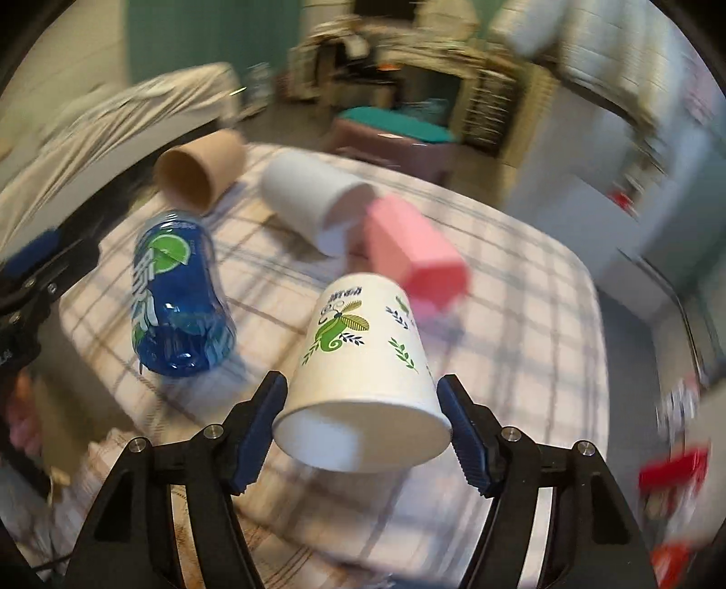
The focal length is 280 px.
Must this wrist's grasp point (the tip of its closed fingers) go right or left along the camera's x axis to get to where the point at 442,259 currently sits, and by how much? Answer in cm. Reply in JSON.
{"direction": "right", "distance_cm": 4.8}

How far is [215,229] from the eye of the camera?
25.5cm

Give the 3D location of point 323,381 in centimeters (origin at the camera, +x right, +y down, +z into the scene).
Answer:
(-1.3, 2.5, 8.5)

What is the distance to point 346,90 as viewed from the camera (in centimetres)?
182.0

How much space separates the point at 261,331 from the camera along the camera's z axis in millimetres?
193

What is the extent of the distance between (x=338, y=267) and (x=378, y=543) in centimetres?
21.1

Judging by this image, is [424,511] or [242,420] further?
[424,511]

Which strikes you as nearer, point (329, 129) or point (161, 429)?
point (161, 429)

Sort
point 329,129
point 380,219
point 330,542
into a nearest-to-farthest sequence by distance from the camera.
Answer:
point 330,542
point 380,219
point 329,129

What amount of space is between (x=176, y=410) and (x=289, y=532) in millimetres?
107

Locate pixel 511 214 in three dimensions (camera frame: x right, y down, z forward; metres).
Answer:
(0.653, -0.395, 1.064)

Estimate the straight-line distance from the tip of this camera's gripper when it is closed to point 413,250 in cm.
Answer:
8.7

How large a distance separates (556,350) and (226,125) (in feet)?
6.149

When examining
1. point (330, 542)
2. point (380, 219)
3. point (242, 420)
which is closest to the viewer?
point (242, 420)

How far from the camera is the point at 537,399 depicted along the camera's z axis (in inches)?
7.06

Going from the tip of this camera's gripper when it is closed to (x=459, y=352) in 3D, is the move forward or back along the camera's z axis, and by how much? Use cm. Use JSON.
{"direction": "forward", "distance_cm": 7.1}

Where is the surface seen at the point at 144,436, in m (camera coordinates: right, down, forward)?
(-0.149, 0.090, 0.131)

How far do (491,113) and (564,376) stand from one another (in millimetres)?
2196

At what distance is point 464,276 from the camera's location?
0.182m

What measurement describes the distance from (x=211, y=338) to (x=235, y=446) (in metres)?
0.097

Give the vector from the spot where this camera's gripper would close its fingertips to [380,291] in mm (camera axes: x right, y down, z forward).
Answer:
(7, -42, 1)

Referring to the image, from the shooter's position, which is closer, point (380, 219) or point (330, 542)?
point (330, 542)

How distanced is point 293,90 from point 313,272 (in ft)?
9.484

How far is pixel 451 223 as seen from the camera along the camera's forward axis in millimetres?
296

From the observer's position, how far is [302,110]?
205.4 cm

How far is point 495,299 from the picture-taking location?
23.6cm

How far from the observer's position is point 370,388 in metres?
0.081
